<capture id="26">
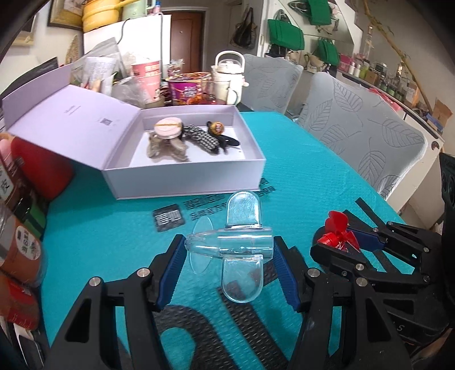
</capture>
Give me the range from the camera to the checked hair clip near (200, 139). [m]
about 0.314 m
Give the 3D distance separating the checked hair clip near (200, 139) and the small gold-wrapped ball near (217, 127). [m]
about 0.039 m
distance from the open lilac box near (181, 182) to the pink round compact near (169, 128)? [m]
about 0.121 m
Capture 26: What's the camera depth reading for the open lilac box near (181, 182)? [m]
about 0.225 m
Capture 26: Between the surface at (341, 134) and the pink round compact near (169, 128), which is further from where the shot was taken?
the surface at (341, 134)
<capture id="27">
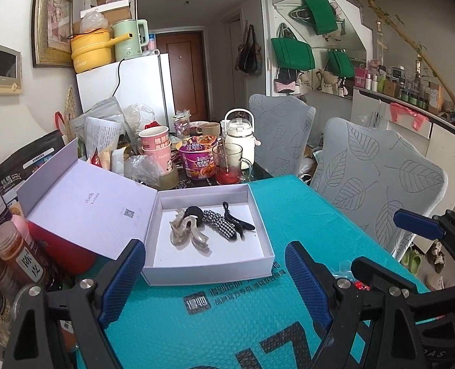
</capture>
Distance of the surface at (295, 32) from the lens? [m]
about 1.601 m
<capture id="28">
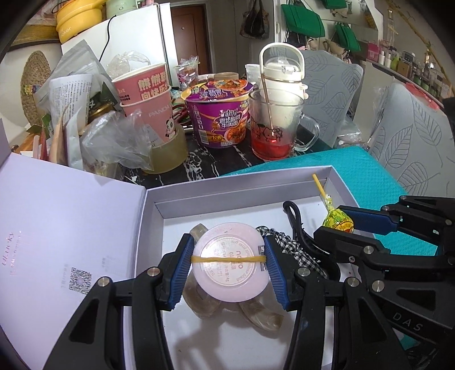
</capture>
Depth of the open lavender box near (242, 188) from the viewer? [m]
about 0.189 m
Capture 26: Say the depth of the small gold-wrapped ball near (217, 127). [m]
about 0.311 m
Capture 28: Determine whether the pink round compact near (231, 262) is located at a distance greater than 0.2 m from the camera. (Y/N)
N
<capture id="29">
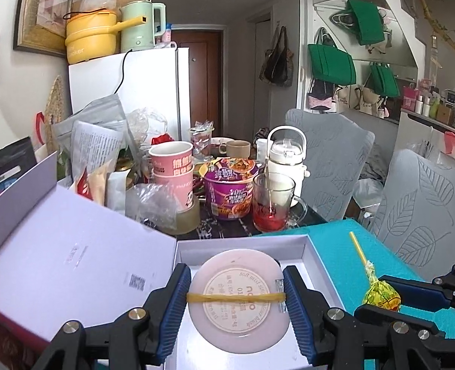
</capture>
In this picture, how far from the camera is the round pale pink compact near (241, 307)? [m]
about 0.096 m
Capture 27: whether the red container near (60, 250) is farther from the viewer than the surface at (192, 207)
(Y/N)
N
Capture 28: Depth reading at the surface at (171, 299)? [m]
about 0.065 m
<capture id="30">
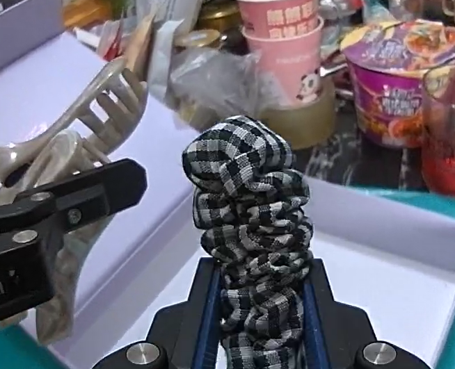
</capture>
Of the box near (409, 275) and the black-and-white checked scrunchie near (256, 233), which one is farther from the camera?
the box
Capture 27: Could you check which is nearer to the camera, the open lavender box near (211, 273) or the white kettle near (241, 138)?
the open lavender box
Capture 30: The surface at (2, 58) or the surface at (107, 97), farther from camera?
the surface at (2, 58)
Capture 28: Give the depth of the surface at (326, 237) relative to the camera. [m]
about 0.104 m
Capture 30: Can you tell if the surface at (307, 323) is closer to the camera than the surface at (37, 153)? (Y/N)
Y
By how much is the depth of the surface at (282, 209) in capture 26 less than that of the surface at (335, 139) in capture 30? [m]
0.233 m
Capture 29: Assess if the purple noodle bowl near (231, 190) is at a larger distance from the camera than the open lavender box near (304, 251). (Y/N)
Y
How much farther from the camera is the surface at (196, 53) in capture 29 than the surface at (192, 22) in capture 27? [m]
0.659 m
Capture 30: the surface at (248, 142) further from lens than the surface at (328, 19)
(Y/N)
N
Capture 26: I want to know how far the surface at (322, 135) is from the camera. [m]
about 0.476 m
